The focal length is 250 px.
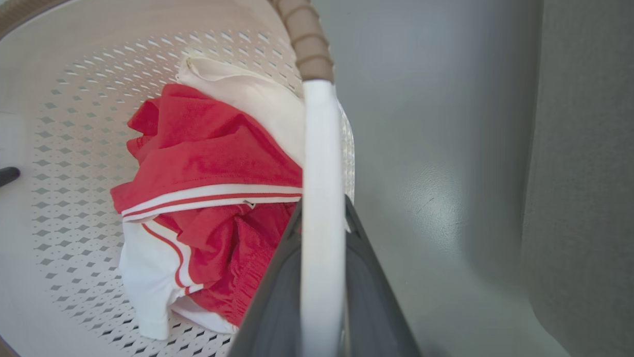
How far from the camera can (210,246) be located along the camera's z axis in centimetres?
15.8

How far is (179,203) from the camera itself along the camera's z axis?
152 millimetres

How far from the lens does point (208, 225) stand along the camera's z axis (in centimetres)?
15.7

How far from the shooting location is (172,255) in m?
0.170

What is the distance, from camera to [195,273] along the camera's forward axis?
0.166m

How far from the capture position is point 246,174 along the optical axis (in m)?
0.158

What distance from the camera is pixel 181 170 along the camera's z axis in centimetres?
15.4

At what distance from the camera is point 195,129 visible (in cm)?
17.0

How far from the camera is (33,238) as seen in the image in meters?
0.184
